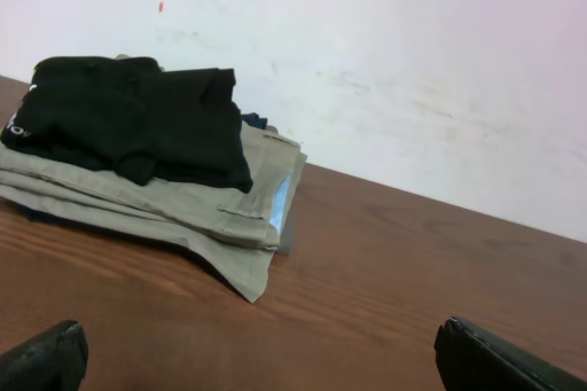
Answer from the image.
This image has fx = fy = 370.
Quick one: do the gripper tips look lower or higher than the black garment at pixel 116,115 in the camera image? In the camera image, the gripper tips appear lower than the black garment at pixel 116,115.
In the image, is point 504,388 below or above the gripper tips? Point 504,388 appears below the gripper tips in the image.
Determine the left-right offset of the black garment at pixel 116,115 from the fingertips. Roughly 127 mm to the left.
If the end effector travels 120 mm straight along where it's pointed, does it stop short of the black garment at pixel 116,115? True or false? true
